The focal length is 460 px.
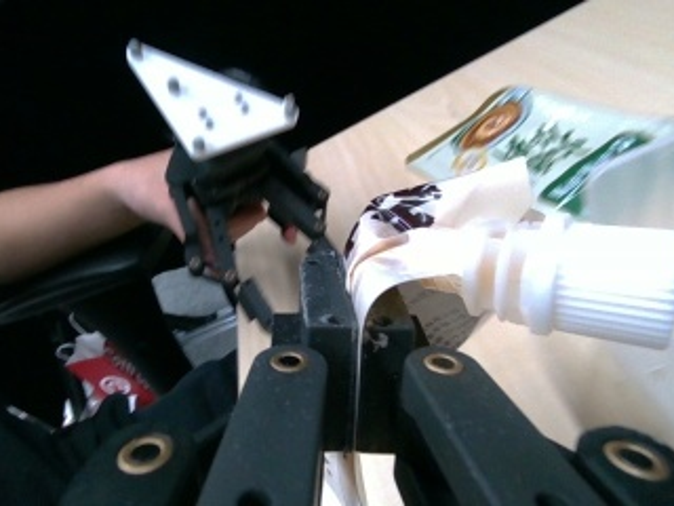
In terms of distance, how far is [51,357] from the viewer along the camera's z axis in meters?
1.157

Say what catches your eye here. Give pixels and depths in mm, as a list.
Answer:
- green bag (546, 131): 358 mm
- white screw cap (588, 285): 81 mm

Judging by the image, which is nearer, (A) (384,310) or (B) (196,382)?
(A) (384,310)

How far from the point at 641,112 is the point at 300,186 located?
0.255 metres

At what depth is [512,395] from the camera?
9.45 inches

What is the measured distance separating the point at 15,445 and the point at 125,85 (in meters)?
0.875

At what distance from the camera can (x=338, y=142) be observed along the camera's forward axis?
518 mm

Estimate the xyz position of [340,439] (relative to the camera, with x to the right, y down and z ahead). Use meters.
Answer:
(0.000, 0.033, 0.081)

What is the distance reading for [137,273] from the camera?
39.8 cm

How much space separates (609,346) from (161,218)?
11.58 inches

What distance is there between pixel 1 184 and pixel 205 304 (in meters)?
0.627

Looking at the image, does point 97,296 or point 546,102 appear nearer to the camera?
point 546,102

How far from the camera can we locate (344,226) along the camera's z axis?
0.400 m

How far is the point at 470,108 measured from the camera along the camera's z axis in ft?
1.477

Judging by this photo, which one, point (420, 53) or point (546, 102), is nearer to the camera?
point (546, 102)

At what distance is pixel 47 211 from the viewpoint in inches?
14.77

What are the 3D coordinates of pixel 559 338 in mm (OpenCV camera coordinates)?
(116, 45, 252)

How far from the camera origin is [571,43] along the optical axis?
0.458 metres
